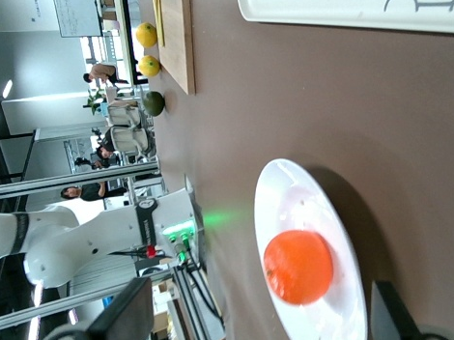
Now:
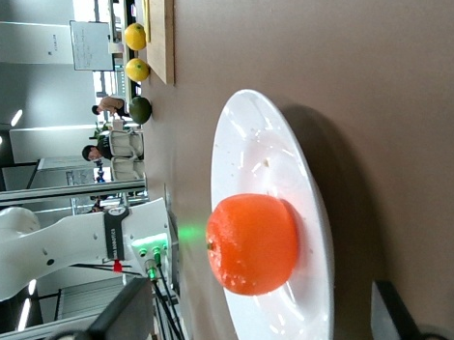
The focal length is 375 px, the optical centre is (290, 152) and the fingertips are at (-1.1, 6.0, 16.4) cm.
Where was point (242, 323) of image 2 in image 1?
[289, 320]
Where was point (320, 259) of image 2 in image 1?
[351, 280]
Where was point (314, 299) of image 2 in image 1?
[348, 306]
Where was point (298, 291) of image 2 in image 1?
[334, 299]
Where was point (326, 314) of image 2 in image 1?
[360, 317]
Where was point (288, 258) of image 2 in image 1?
[326, 278]
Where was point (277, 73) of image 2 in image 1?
[307, 138]
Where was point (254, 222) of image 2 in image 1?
[301, 256]
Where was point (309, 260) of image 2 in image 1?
[342, 280]
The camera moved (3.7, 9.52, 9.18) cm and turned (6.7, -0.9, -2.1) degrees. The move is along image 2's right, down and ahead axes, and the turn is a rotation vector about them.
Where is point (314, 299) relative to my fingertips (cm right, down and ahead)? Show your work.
Match in image 1: (348, 306)
Lens distortion: small
Corrected for the turn = (348, 306) rotated by (-6.7, 0.9, 2.1) degrees = (351, 363)
Parallax in y = 363 − 299 = 64 px
Pixels from centre = 363 − 152 = 211 px
Depth = (focal length × move down − pixels from centre × move ahead) ÷ parallax = (375 × 9.52 − 211 × 9.18) ÷ 64 = (3570 − 1936.98) ÷ 64 = 1633.02 ÷ 64 = 25.5 cm
Right of the camera = (x − centre x) × depth ÷ focal length = (314 − 290) × 25.5 ÷ 375 = 1.6 cm
Down from the camera = (y − centre y) × depth ÷ focal length = (299 − 152) × 25.5 ÷ 375 = 10.0 cm
Offset = (right, down, depth) − fingertips = (1.6, 10.0, 25.5) − (-1.1, 6.0, 16.4) = (2.7, 4.0, 9.1) cm
If I closed now, would that point be between the fingertips? no
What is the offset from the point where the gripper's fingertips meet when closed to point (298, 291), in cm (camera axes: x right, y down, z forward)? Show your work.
Match in image 1: (334, 299)
Lens distortion: small
Corrected for the turn = (334, 299) rotated by (-6.7, 0.9, 2.1) degrees = (336, 354)
Parallax in y = 354 − 291 = 63 px
Pixels from centre = 354 − 152 = 202 px
Depth = (focal length × move down − pixels from centre × move ahead) ÷ parallax = (375 × 9.52 − 202 × 9.18) ÷ 63 = (3570 − 1854.36) ÷ 63 = 1715.64 ÷ 63 = 27.2 cm
Right of the camera = (x − centre x) × depth ÷ focal length = (298 − 290) × 27.2 ÷ 375 = 0.6 cm
Down from the camera = (y − centre y) × depth ÷ focal length = (291 − 152) × 27.2 ÷ 375 = 10.1 cm
Offset = (right, down, depth) − fingertips = (0.6, 10.1, 27.2) − (-1.1, 6.0, 16.4) = (1.7, 4.1, 10.8) cm
If I closed now, would that point be between the fingertips? no
